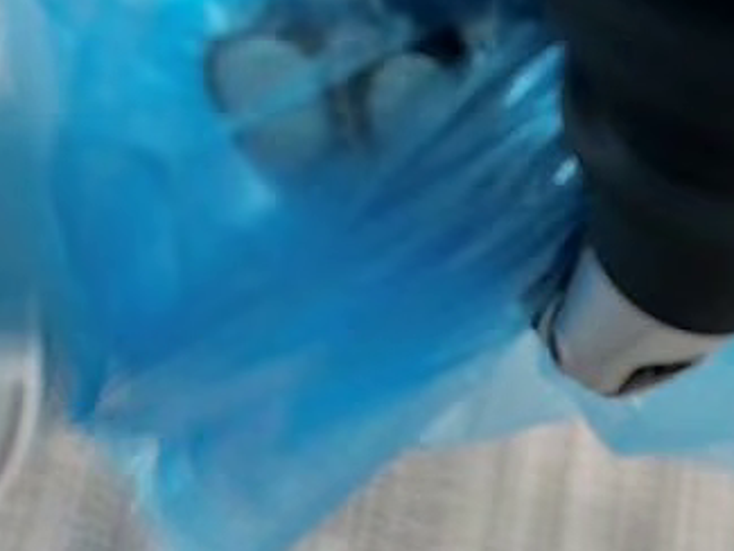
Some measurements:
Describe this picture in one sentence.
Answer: A blurry close-up shows a shiny, translucent blue plastic bag with rounded shapes showing through it, beside a black and pale grey gripper part, above a light greyish surface.
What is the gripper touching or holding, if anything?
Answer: It seems to be touching blue plastic.
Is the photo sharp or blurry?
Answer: Blurry.
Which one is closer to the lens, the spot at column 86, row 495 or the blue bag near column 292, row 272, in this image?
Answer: the blue bag near column 292, row 272
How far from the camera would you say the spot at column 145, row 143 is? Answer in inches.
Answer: 3.6in
